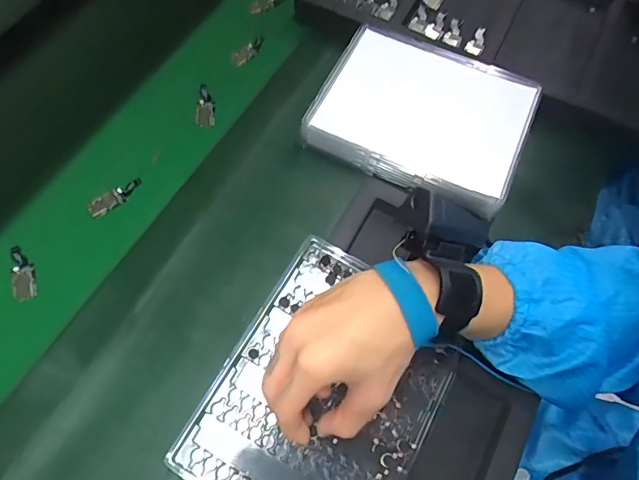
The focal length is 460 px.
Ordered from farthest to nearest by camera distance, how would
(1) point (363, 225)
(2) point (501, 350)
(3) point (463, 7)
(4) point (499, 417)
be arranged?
(3) point (463, 7) > (1) point (363, 225) > (4) point (499, 417) > (2) point (501, 350)

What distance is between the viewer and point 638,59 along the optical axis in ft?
1.838

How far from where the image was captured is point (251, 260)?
45.4 cm

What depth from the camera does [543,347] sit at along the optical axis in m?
0.335

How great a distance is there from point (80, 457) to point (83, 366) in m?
0.075

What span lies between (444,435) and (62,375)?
0.342m

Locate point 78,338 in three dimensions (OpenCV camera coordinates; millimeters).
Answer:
(-219, 90, 415)

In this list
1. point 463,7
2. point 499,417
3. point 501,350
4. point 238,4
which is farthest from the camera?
point 463,7

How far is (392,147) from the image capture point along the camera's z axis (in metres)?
0.732

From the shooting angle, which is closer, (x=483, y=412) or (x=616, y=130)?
(x=483, y=412)

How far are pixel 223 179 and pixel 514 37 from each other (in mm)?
480

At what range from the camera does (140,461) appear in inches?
14.84

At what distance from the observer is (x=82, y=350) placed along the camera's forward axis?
41.2cm

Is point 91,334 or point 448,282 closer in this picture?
point 448,282

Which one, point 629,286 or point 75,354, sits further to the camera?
point 75,354

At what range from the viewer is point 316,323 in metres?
0.297

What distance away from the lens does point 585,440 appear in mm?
474

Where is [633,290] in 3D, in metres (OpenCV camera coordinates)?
(0.241, 0.039, 0.350)

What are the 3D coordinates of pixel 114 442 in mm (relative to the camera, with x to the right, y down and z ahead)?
(-172, 170, 383)

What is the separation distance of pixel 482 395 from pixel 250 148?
1.111 ft

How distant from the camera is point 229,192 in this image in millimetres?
482

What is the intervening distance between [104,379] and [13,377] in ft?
0.257

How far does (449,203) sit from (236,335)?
0.251 meters
